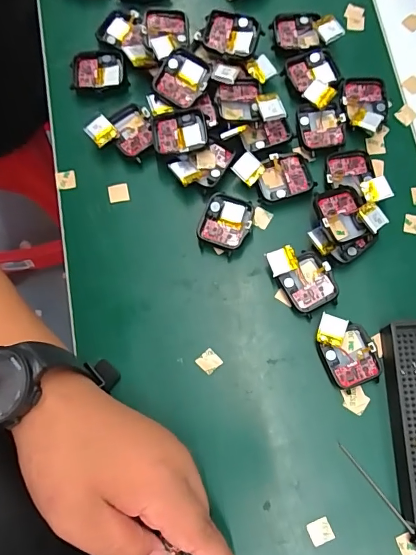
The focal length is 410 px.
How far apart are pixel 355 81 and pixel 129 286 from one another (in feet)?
0.841

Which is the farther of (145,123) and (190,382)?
(145,123)

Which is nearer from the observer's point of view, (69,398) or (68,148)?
(69,398)

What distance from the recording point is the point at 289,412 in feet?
0.916

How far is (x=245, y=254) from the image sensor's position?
0.331m

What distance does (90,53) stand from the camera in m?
0.396

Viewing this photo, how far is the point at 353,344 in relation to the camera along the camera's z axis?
0.290m

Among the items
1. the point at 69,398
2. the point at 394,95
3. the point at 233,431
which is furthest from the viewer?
the point at 394,95

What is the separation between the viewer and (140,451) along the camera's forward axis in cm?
21.5

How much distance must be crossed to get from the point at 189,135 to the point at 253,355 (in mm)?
180

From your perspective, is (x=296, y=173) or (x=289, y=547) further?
(x=296, y=173)

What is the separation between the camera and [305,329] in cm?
30.0

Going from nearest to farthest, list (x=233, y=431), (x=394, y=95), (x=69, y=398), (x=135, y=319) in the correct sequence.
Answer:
1. (x=69, y=398)
2. (x=233, y=431)
3. (x=135, y=319)
4. (x=394, y=95)

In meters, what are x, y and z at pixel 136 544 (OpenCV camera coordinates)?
(-0.039, 0.148, 0.209)

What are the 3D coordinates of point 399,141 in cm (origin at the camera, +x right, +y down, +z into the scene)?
(16.5, -11.2, 35.5)

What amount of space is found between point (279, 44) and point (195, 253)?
20.3 cm

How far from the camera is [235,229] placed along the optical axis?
32.7 cm

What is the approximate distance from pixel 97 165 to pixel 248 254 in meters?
0.145

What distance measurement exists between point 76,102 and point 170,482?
32.4 centimetres

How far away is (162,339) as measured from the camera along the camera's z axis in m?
0.310

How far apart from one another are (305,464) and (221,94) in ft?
0.972

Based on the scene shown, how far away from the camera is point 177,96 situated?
0.363 meters

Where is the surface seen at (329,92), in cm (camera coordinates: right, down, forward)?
(10.2, -14.7, 35.6)
